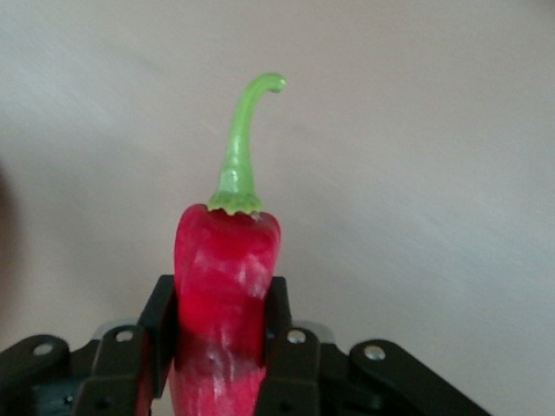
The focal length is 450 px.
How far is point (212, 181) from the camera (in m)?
0.263
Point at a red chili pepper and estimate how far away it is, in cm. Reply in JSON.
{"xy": [224, 307], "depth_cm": 13.3}
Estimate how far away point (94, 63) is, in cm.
25.6
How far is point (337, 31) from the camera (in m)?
0.270
